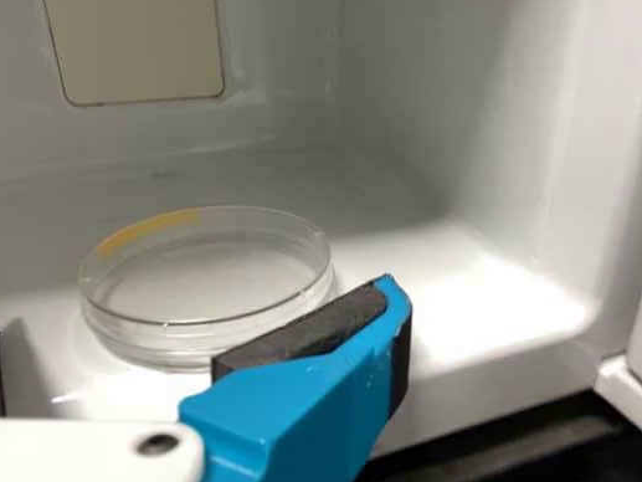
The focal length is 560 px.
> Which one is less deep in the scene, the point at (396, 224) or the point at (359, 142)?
point at (396, 224)
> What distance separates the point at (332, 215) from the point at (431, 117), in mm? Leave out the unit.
75
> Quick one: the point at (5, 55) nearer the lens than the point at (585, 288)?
No
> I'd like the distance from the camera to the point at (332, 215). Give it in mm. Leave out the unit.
310
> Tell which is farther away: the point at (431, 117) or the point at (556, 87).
point at (431, 117)
